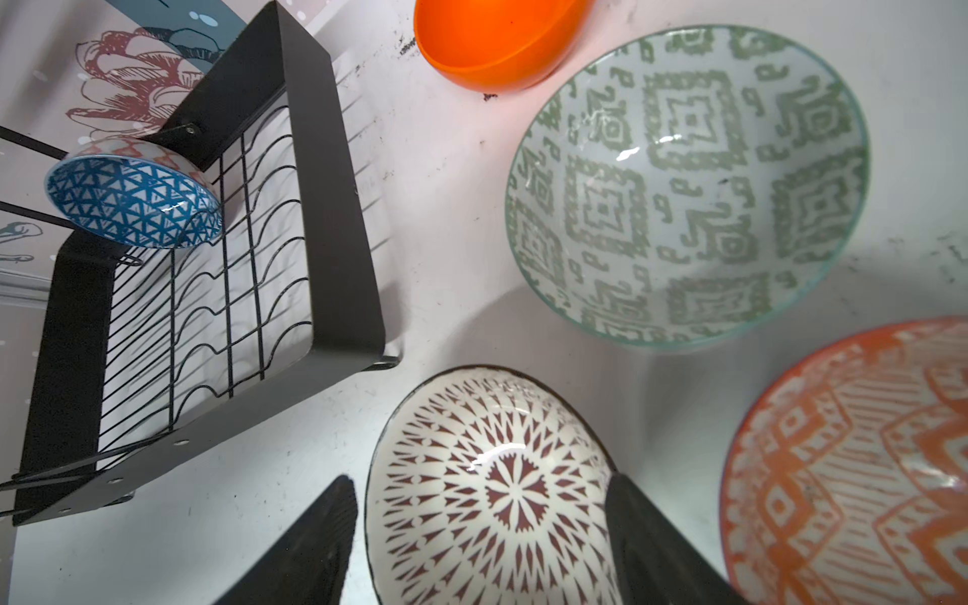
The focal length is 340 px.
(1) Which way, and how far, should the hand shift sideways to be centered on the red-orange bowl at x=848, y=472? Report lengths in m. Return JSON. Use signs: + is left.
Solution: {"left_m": -0.131}
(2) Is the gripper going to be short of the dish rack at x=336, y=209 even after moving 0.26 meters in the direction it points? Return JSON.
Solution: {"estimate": false}
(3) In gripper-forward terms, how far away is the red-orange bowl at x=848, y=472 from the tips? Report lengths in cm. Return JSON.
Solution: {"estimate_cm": 2.1}
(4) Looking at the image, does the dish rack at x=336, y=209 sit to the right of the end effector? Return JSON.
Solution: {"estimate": false}
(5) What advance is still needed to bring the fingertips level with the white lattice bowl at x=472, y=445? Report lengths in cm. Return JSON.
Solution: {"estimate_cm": 6.6}
